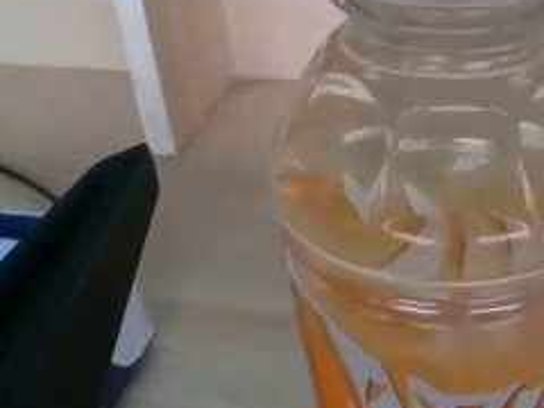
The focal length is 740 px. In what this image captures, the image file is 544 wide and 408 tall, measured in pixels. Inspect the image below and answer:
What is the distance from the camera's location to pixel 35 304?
0.090 m

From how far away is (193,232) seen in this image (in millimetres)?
381

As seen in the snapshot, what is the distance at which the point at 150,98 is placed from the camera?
16.51 inches

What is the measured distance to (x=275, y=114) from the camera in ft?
1.522

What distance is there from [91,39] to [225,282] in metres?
0.257

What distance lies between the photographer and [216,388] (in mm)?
297

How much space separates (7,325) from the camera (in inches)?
3.45

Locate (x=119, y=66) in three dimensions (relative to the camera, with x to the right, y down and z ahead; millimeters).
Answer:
(-105, -95, 537)

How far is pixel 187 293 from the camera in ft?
1.139

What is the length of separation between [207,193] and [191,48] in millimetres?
97

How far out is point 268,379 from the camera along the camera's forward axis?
0.296m

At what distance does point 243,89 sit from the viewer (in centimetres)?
49.1

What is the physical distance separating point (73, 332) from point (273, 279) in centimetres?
25.4

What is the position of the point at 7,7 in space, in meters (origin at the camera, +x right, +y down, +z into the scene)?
(-0.179, -0.134, 0.539)

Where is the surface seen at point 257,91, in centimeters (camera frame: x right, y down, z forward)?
(-0.9, -7.2, 48.6)
